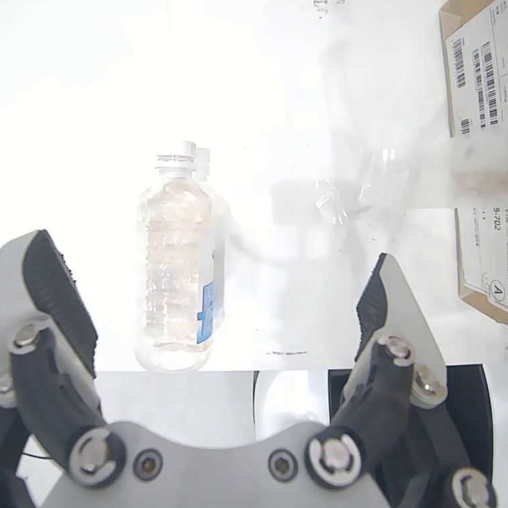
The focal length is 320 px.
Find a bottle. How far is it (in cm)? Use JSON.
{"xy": [173, 212], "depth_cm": 23.6}
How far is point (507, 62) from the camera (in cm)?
17.8
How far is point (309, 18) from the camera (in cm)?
24.5
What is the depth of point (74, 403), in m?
0.073
